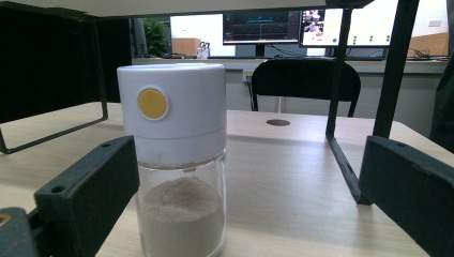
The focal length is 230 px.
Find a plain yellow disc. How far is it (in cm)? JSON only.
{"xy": [152, 101], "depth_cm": 11.8}
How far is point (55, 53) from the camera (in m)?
1.356
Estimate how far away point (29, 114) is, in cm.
126.3
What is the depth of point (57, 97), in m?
1.392
